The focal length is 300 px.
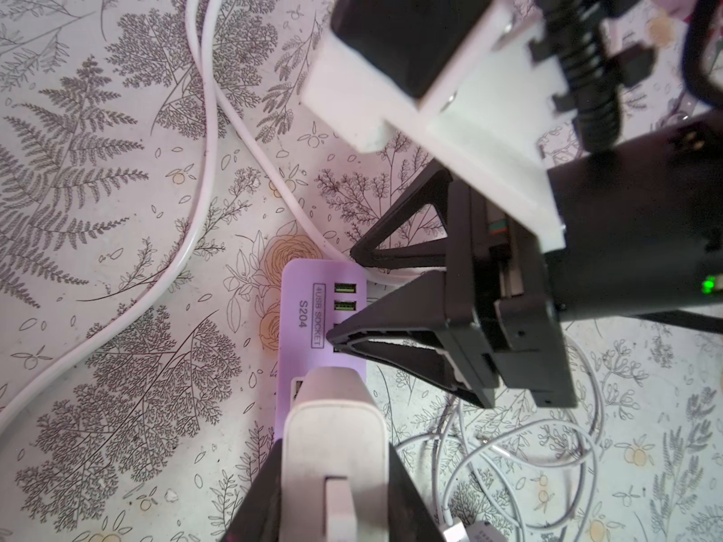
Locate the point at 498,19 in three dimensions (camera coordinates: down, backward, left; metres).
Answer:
(-0.050, -0.069, -0.029)

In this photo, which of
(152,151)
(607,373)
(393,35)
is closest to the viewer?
(393,35)

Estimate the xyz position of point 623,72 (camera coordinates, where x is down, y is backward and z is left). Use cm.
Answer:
(-4.5, -8.2, -6.4)

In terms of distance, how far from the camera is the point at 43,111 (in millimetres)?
177

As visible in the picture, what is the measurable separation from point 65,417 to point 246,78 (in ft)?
0.742

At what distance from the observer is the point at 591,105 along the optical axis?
0.088 metres

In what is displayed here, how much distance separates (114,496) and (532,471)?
25.5 cm

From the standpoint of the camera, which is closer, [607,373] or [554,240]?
[554,240]

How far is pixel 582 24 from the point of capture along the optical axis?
3.06 inches

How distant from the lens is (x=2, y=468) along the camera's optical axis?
5.53 inches

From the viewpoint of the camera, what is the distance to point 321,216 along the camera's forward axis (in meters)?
0.207

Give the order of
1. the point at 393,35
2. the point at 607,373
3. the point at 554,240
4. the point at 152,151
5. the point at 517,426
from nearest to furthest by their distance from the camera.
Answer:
the point at 393,35
the point at 554,240
the point at 152,151
the point at 517,426
the point at 607,373

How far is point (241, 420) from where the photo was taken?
17.2 centimetres

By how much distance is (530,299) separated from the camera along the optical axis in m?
0.088

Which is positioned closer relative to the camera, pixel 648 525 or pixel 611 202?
pixel 611 202

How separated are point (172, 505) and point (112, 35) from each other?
28.1 centimetres

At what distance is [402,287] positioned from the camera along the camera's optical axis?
0.403 ft

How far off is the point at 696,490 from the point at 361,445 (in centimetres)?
30.6

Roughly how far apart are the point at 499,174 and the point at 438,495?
0.617ft

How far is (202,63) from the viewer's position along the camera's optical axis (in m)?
0.201

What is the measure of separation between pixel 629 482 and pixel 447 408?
14.2cm

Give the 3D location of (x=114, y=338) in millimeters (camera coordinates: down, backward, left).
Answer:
(37, -164, 144)

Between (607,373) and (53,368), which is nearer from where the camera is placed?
(53,368)
